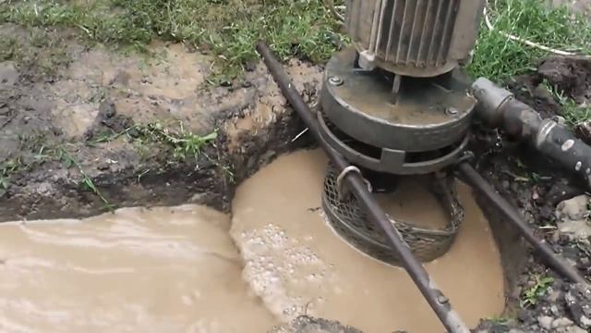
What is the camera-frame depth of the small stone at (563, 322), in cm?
263.7
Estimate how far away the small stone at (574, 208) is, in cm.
302.7
